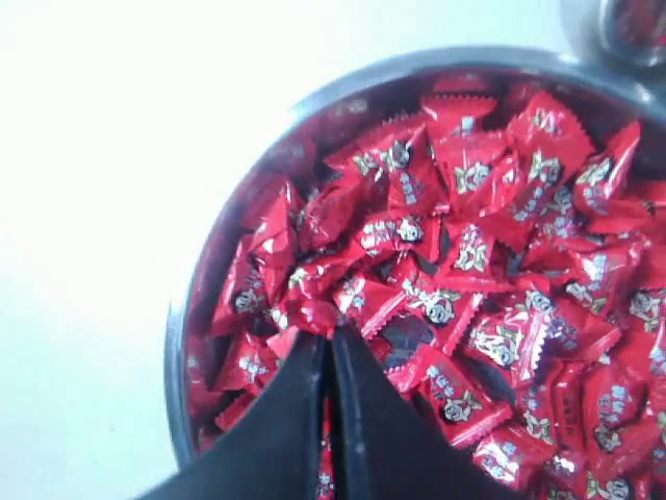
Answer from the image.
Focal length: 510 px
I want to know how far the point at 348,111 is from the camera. About 8.4 in.
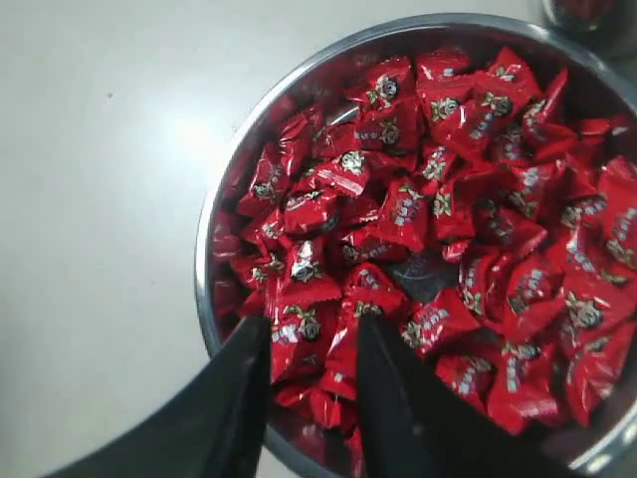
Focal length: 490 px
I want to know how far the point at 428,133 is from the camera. About 10.5 in.
